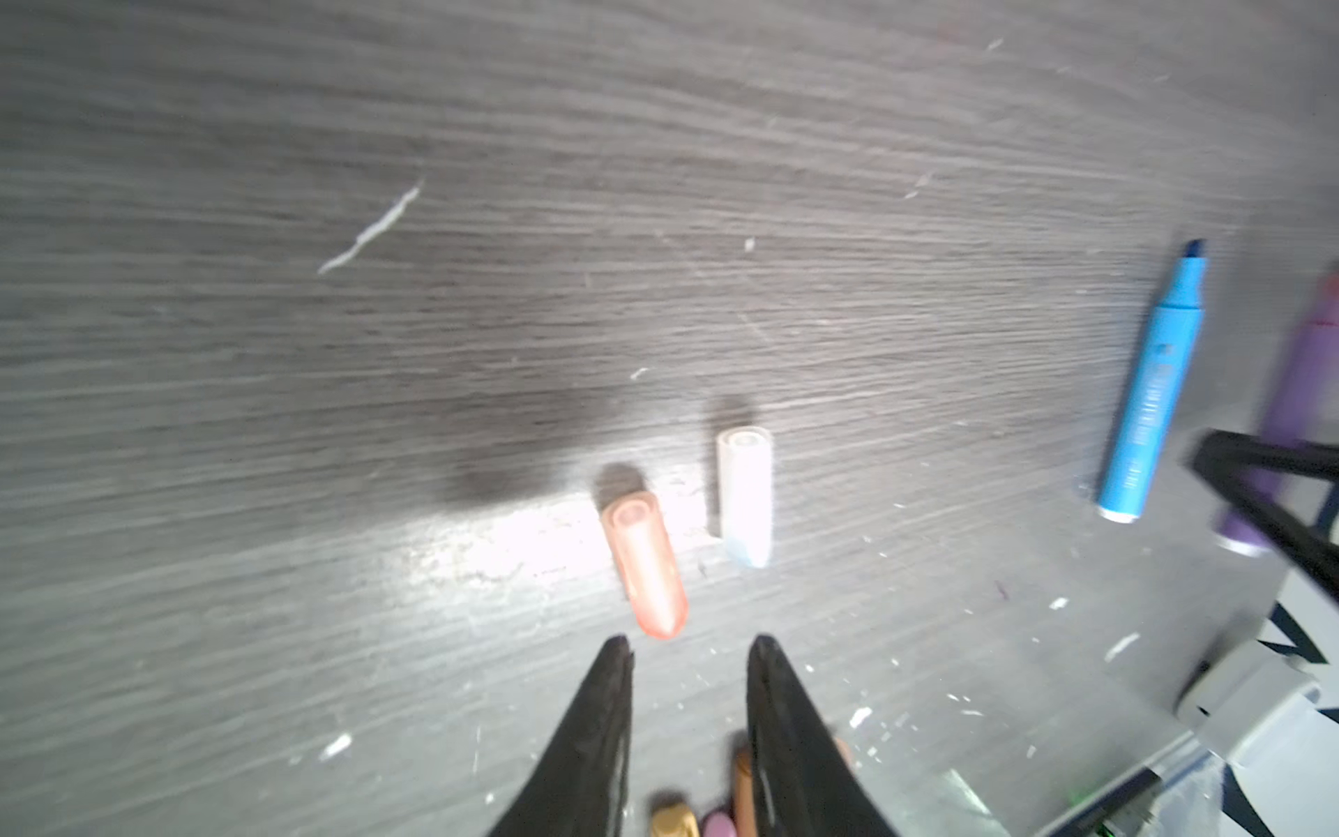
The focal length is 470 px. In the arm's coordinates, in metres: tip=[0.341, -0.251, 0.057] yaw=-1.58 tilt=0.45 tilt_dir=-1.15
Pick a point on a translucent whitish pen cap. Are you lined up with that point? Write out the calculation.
Translucent whitish pen cap: pixel (746, 443)
Where the gripper would land: (633, 576)
Error right in the picture: about 0.035 m
Error up in the picture: about 0.028 m
Picture right, in the arm's axes = (cos(yaw), sin(yaw)) = (cos(-1.58), sin(-1.58)) = (-0.009, -1.000)
Picture up, in the arm's axes = (-sin(yaw), cos(yaw)) = (1.000, -0.009)
Move = error right * picture right + error up * picture up = 0.035 * (-0.009, -1.000) + 0.028 * (1.000, -0.009) = (0.028, -0.035) m
New position = tip + move = (0.341, -0.251) + (0.028, -0.035) = (0.369, -0.286) m
Distance to move = sqrt(0.028^2 + (-0.035)^2) = 0.045 m
Lined up (within 0.02 m)? 0.045 >= 0.02, so no
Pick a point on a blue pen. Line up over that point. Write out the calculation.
Blue pen: pixel (1174, 323)
Where the gripper would land: (633, 576)
Error right in the picture: about 0.241 m
Error up in the picture: about 0.047 m
Picture right, in the arm's axes = (cos(yaw), sin(yaw)) = (cos(-1.58), sin(-1.58)) = (-0.009, -1.000)
Picture up, in the arm's axes = (-sin(yaw), cos(yaw)) = (1.000, -0.009)
Move = error right * picture right + error up * picture up = 0.241 * (-0.009, -1.000) + 0.047 * (1.000, -0.009) = (0.045, -0.241) m
New position = tip + move = (0.341, -0.251) + (0.045, -0.241) = (0.386, -0.492) m
Distance to move = sqrt(0.045^2 + (-0.241)^2) = 0.245 m
Already lined up (within 0.02 m)? 0.245 >= 0.02, so no
